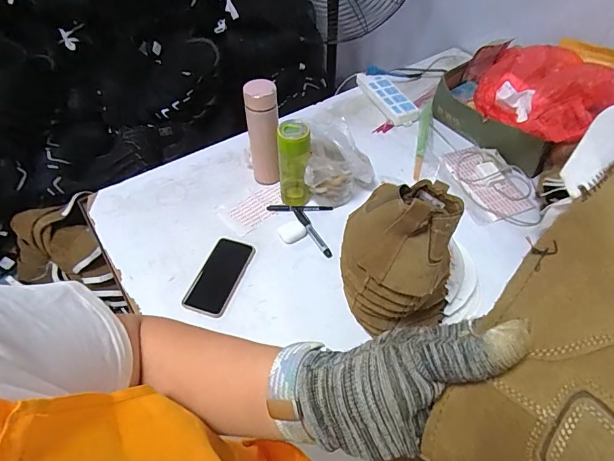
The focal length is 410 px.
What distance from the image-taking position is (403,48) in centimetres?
157.7

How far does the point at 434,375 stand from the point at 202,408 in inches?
6.86

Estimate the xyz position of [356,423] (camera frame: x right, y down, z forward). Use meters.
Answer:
(0.029, 0.114, 0.240)

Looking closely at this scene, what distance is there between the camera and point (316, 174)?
2.654 feet

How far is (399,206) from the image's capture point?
51.5 centimetres

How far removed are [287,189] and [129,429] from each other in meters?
0.722

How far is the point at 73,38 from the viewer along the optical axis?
1.628 meters

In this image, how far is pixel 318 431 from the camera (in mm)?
259

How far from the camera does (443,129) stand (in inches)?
43.42

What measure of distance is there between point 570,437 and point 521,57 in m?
1.120

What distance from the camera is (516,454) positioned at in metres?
0.215

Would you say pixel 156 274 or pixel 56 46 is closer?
pixel 156 274

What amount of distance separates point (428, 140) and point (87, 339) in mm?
974

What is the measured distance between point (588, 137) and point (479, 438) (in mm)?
180

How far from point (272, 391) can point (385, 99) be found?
1.046m

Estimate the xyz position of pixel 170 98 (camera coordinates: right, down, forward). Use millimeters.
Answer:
(-564, -545, 1696)

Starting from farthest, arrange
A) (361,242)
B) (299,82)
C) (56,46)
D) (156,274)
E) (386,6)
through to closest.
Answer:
(299,82), (56,46), (386,6), (156,274), (361,242)

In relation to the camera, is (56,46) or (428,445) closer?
(428,445)

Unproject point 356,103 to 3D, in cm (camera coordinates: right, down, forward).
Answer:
(14.2, -36.6, 117.7)

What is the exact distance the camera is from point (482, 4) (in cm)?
144.2

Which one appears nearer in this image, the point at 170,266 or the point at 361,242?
the point at 361,242

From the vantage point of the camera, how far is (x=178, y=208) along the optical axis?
3.038 ft

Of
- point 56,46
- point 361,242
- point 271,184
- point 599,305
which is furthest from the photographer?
point 56,46
